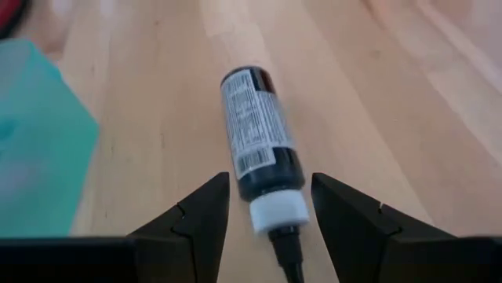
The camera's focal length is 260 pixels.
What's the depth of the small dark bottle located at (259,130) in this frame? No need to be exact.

approximately 0.13m

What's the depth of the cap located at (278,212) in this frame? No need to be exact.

approximately 0.11m

